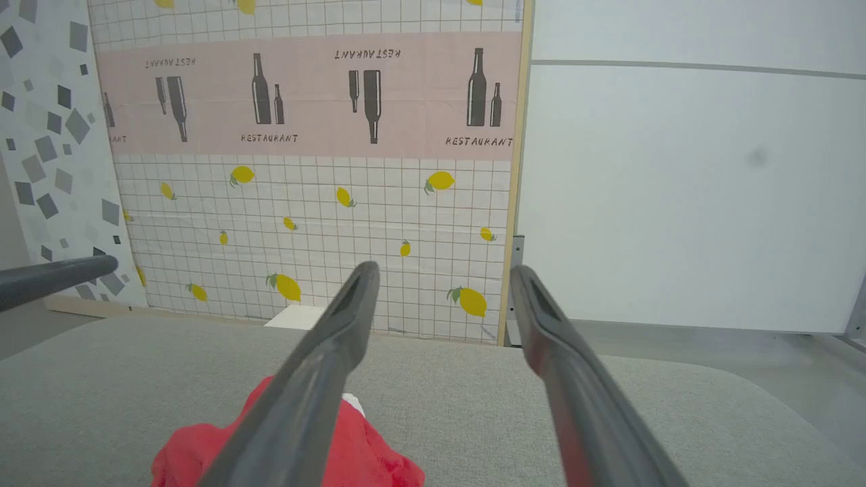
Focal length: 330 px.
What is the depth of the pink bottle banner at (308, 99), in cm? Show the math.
True size ≈ 29.9 cm
Edge pixels: (308, 37), (308, 154)
Size in pixels = 154 - 37 = 117 px
Distance from the camera = focal length · true size / size in pixels = 330 · 29.9 / 117 = 84.3 cm
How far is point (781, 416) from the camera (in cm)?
36.2
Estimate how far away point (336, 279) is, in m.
1.02
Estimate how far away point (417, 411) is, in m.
0.34
